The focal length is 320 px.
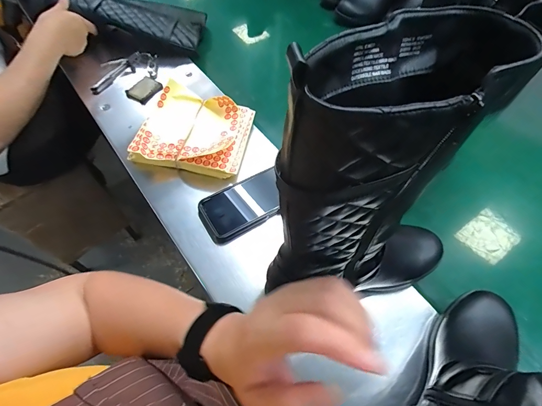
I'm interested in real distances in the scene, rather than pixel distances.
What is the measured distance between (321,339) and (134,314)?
23.3 centimetres

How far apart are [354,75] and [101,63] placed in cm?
65.7

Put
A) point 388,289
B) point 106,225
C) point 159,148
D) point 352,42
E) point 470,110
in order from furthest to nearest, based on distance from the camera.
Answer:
point 106,225
point 159,148
point 388,289
point 352,42
point 470,110

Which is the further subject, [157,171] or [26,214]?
[26,214]

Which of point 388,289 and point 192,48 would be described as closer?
point 388,289

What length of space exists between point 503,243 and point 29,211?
1068 mm

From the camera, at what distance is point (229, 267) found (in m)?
0.48

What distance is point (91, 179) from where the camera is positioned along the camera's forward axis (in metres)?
0.90

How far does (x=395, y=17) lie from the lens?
195mm

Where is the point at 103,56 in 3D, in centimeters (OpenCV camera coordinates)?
(-35.6, -31.1, 67.1)

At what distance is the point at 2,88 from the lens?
56.8 cm

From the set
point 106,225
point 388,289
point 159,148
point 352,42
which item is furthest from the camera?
point 106,225

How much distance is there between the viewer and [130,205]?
4.454 feet

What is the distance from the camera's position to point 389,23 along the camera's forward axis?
0.20 m

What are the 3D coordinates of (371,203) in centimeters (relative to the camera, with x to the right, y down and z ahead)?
(7.4, 0.1, 23.3)

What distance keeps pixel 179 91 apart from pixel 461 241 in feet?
1.83

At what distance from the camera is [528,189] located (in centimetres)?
59.0

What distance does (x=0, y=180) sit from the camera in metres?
0.77

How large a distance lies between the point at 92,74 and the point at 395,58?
2.203 ft

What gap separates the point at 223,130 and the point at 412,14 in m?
0.41

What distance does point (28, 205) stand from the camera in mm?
817

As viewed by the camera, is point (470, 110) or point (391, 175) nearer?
point (470, 110)

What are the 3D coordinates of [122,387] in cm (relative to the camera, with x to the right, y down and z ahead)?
(-11.3, 14.0, 23.9)
